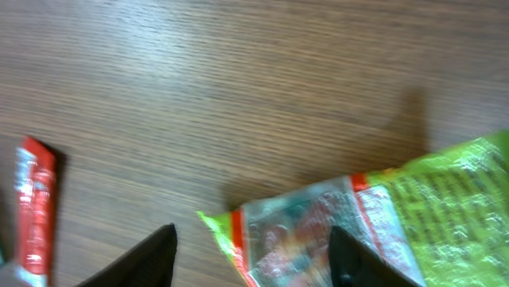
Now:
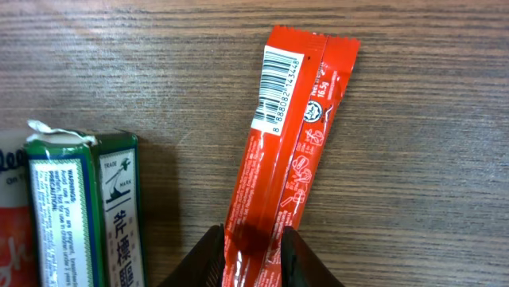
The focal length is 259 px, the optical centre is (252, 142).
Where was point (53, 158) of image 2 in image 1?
out of view
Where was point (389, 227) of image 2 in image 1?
[95, 241]
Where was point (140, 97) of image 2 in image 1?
out of view
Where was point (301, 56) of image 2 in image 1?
[34, 157]
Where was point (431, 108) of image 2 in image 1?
[105, 190]
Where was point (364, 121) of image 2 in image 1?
[76, 190]
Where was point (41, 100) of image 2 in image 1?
out of view
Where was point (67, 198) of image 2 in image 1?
out of view
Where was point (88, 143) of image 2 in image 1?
out of view
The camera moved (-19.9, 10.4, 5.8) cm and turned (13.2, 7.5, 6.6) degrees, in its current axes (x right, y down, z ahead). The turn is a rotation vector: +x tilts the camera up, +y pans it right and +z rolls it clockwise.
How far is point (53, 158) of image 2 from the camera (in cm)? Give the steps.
Same point in image 1: out of view, so can't triangulate
Depth by eye ≈ 7.9 cm
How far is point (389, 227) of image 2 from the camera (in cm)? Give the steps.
Same point in image 1: (95, 241)
Lens distortion: small
Corrected for the turn = (95, 241) rotated by (-13.2, -7.5, -6.6) degrees = (36, 358)
Shift in x = 36 − 389 = -353 px
Pixels from centre = 36 − 252 = -216 px
Depth = (focal length × move right − pixels from centre × move ahead) / shift = (259 × (-19.9) − (-216) × 5.8) / (-353) = (-5154.1 − (-1252.8)) / (-353) = -3901.3 / (-353) = 11.1 cm
